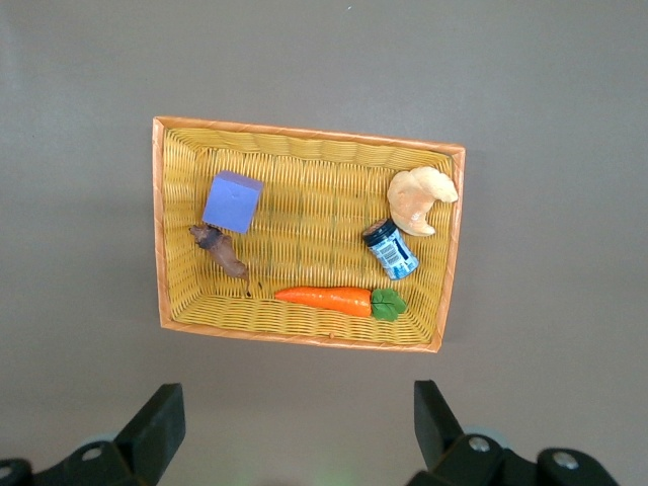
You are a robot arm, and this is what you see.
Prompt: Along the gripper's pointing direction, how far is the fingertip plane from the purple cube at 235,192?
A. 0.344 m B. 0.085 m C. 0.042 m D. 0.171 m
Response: A

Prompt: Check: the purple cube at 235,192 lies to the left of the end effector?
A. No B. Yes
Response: B

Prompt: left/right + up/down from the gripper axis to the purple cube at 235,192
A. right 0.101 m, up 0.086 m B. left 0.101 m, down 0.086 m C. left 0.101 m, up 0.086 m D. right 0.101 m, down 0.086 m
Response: C

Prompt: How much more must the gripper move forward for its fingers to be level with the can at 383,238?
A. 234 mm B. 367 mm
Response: B

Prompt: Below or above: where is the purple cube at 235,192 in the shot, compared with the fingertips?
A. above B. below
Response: A

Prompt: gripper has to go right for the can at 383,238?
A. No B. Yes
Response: B

